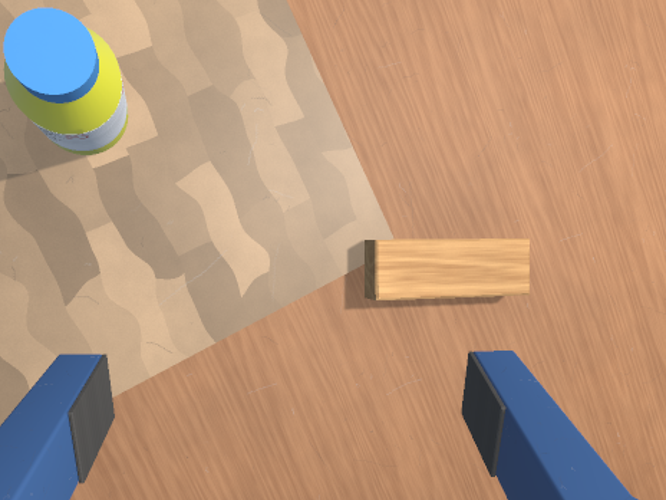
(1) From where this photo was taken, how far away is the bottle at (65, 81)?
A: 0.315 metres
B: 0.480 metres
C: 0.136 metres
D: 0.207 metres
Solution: D
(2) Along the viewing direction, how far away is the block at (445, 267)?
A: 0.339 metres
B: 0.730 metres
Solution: A
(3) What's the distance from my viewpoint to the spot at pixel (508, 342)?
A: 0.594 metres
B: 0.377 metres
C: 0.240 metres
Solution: B
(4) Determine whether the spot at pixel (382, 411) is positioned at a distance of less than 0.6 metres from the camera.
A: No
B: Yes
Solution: B
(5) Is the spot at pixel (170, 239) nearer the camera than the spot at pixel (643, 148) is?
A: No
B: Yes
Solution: B
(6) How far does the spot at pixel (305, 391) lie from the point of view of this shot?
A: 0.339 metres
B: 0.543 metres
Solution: A
